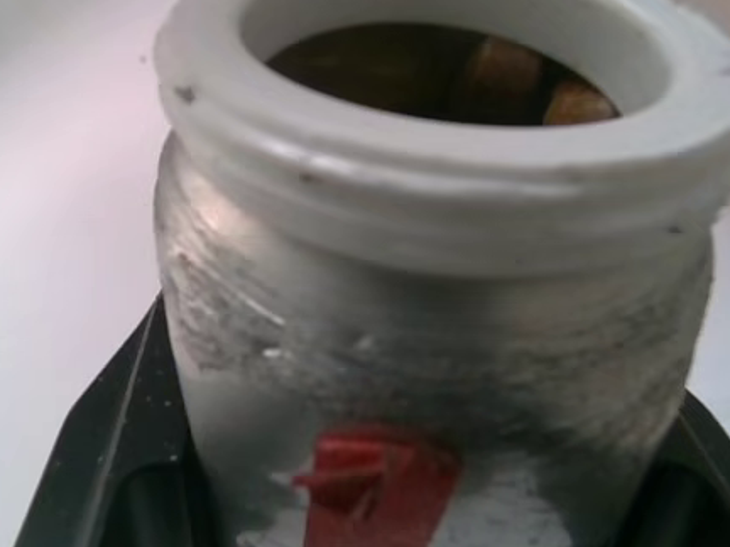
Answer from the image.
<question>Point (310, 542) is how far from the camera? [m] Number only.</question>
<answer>0.06</answer>
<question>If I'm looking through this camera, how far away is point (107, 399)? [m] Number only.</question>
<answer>0.07</answer>
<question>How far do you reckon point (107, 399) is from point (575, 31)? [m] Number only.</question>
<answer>0.06</answer>
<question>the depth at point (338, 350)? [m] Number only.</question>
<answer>0.05</answer>
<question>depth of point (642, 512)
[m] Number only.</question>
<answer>0.07</answer>
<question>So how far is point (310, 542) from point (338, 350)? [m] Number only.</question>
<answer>0.02</answer>
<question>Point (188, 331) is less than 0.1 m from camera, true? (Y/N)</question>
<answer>Y</answer>
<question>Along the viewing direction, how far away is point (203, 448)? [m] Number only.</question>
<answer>0.06</answer>
